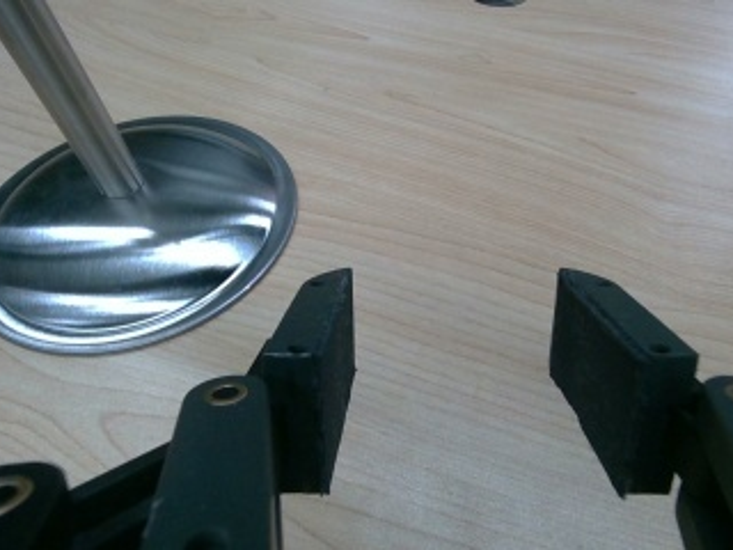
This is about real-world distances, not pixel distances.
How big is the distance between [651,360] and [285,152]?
23.2cm

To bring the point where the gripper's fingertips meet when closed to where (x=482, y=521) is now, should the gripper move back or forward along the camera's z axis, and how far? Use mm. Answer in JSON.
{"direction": "forward", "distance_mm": 47}

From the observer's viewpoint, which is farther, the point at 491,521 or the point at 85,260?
the point at 85,260

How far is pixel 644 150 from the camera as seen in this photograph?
0.26m

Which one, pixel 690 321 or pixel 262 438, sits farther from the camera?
pixel 690 321

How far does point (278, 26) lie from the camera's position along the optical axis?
349 mm

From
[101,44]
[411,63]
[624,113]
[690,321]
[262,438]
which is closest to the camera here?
[262,438]

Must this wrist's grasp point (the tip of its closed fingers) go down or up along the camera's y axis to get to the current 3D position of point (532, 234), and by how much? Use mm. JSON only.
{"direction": "up", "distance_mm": 25}

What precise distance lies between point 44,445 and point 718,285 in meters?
0.27

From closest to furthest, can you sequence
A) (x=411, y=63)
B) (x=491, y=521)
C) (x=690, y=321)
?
(x=491, y=521) < (x=690, y=321) < (x=411, y=63)

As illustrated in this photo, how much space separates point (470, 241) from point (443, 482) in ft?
0.35

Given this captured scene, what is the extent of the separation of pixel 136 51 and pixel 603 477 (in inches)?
14.12

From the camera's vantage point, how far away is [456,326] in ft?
0.66

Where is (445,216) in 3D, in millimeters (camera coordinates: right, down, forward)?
(38, -28, 236)

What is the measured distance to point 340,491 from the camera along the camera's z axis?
167 mm

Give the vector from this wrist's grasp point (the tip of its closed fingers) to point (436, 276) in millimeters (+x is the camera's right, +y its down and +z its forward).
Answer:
(12, -6, 105)

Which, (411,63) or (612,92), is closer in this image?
(612,92)

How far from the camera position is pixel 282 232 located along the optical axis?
23.2 centimetres

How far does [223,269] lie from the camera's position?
0.721 feet

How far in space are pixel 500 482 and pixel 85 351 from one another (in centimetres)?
16.3

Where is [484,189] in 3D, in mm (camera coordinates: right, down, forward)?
(60, -43, 246)

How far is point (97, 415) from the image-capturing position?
18.8 cm

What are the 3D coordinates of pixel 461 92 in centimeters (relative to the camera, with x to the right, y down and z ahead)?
(5.8, -10.9, 29.4)

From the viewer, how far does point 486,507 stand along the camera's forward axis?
0.16 m

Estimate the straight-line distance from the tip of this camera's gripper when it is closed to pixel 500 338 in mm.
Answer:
94

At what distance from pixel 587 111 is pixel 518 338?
0.532ft

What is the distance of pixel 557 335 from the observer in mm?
98
